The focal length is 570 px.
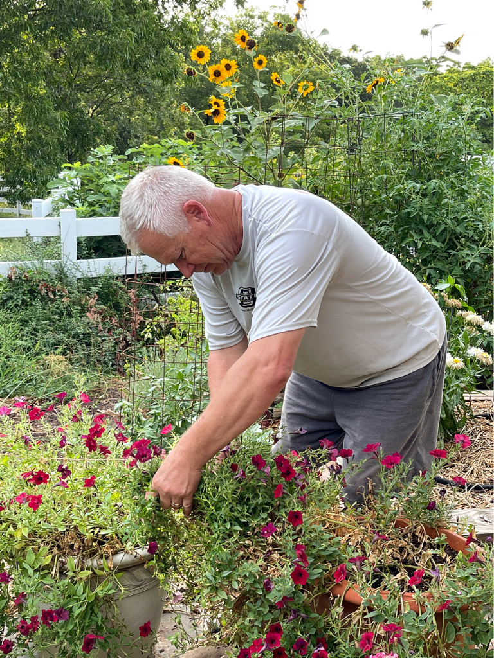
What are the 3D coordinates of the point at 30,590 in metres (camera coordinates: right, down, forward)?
(-0.50, 0.61, 1.33)

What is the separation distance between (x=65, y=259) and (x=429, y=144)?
326 cm

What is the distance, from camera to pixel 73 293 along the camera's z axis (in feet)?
16.2

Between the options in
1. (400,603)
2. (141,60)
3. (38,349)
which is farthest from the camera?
(141,60)

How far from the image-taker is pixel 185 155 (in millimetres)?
6406

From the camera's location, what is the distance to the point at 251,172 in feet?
12.1

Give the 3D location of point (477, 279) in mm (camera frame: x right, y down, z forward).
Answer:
(1551, -331, 3867)

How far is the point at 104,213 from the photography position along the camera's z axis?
19.6 ft

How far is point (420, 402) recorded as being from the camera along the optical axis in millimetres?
1887

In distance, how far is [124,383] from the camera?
3.73 metres

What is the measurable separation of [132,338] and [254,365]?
138 inches

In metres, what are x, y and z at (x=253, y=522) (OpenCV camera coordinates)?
(0.01, 0.44, 1.30)

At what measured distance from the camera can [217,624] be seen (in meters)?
1.74

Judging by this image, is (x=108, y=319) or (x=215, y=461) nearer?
(x=215, y=461)

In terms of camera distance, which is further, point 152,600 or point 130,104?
point 130,104

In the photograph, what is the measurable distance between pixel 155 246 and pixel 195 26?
503 inches

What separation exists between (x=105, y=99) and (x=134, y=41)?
324 centimetres

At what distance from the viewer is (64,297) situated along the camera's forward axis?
4.84 meters

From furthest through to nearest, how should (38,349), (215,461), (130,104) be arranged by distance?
(130,104) → (38,349) → (215,461)

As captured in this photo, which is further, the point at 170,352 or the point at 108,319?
the point at 108,319

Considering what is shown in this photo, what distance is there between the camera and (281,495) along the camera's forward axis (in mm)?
1355

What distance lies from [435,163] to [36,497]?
3445mm

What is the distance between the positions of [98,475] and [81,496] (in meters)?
0.08
